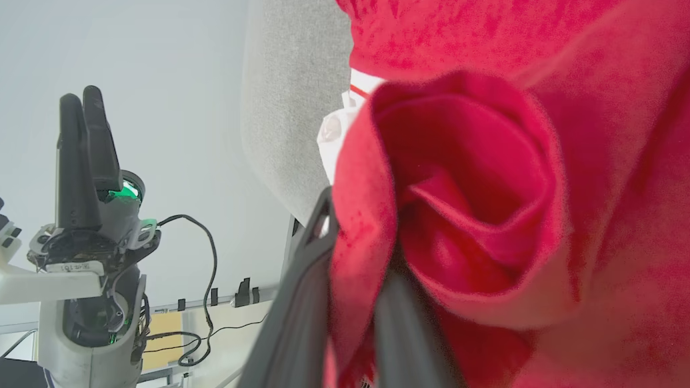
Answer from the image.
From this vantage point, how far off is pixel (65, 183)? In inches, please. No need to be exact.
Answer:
8
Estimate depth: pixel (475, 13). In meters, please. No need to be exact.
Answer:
0.14
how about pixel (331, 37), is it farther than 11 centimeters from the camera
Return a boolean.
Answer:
true
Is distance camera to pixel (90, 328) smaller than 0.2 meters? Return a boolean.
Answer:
false
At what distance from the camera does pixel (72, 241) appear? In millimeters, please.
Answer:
209
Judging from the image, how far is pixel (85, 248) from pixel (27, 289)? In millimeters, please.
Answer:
39
